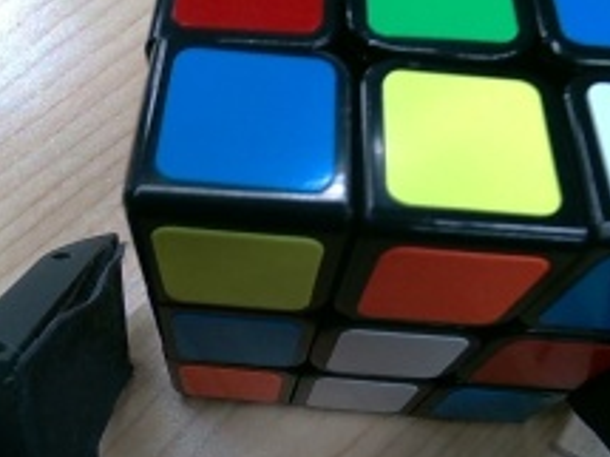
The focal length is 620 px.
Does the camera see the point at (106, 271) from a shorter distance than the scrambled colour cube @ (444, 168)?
no
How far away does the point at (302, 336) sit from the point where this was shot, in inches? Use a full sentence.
Looking through the camera, the point at (302, 336) is about 2.6 in away.
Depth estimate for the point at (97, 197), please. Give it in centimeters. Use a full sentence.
The depth of the point at (97, 197) is 11.8 cm.
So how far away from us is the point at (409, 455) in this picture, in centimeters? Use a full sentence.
Seen from the camera, the point at (409, 455) lies at a depth of 9.6 cm.
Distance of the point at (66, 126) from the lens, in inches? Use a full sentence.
The depth of the point at (66, 126) is 5.0 in.
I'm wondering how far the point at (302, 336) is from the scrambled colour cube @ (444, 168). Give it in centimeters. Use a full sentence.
The estimated distance from the point at (302, 336) to the scrambled colour cube @ (444, 168) is 2.5 cm.
